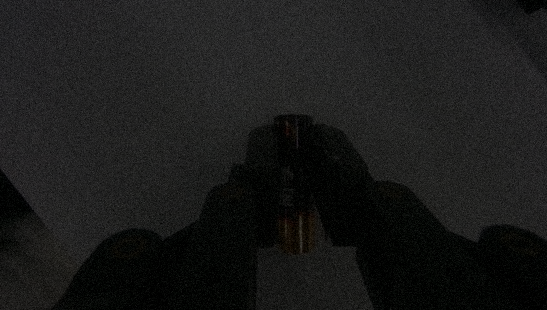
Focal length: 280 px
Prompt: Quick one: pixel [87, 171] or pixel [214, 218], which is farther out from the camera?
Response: Pixel [87, 171].

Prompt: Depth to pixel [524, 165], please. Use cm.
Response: 10.7 cm.

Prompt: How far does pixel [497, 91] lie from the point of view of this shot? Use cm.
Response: 10.6 cm.

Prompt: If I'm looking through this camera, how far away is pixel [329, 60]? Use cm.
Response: 10.8 cm.

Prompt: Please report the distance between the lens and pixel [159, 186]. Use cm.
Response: 11.3 cm.

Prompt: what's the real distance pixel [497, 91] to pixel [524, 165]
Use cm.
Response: 3.1 cm.

